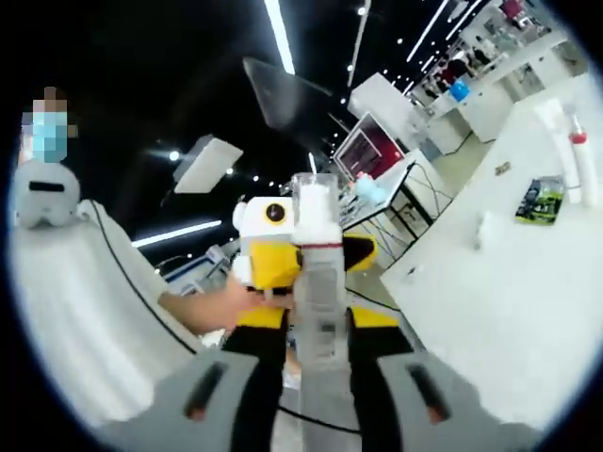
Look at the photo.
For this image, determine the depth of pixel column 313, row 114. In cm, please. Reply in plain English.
The estimated depth of pixel column 313, row 114 from the camera is 64.3 cm.
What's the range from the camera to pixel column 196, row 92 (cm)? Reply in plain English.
From where the picture was taken, pixel column 196, row 92 is about 157.1 cm away.
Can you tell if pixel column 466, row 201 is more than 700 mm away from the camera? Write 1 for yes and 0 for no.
0
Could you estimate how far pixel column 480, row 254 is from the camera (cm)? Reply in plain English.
Along the camera's viewing axis, pixel column 480, row 254 is 29.6 cm out.
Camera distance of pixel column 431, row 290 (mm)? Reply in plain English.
The distance from the camera to pixel column 431, row 290 is 349 mm.
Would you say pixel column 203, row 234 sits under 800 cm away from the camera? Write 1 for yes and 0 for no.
1
